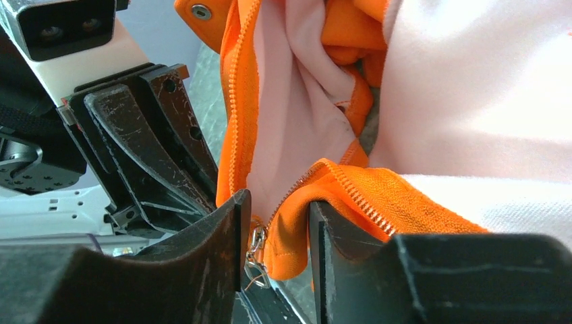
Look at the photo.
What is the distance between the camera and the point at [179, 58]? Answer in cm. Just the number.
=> 66.1
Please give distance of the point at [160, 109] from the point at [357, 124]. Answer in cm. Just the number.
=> 16.4
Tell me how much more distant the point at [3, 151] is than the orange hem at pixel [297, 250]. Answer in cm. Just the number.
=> 8.5
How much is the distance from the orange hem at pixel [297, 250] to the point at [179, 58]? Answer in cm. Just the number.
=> 63.8
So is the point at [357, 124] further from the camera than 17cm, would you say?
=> Yep.
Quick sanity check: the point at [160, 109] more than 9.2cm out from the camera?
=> Yep.
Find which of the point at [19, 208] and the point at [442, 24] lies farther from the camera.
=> point at [19, 208]
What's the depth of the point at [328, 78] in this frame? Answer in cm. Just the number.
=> 25.0
